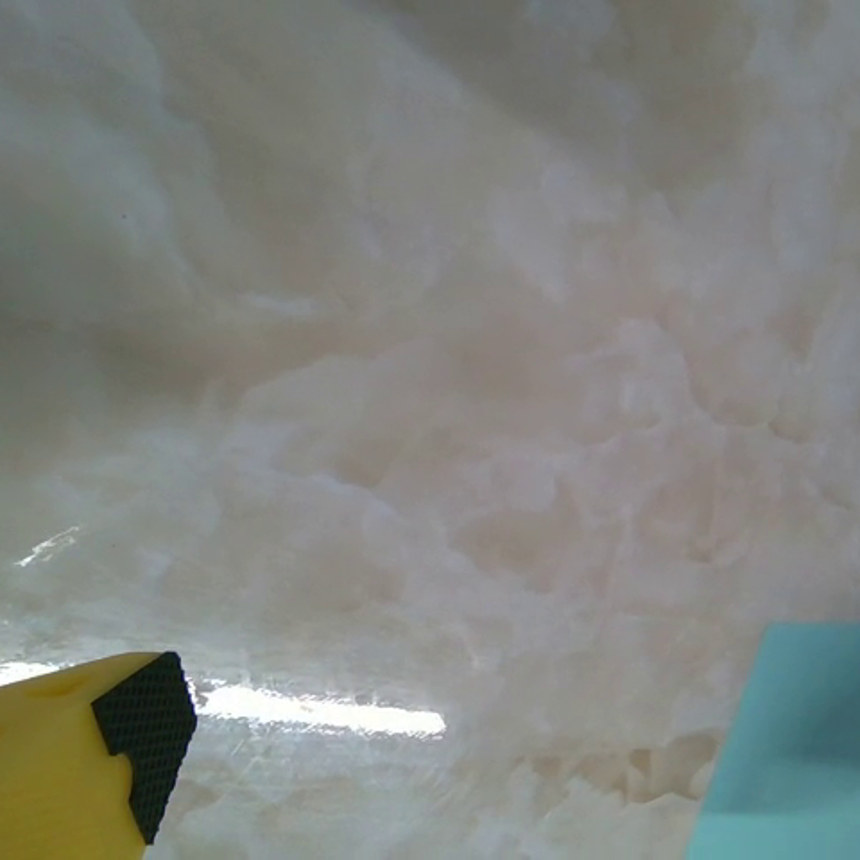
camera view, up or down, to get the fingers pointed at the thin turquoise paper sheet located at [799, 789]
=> down
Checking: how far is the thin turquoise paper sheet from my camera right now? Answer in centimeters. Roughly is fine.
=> 28 cm
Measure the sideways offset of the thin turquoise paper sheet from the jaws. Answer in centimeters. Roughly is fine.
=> right by 11 cm
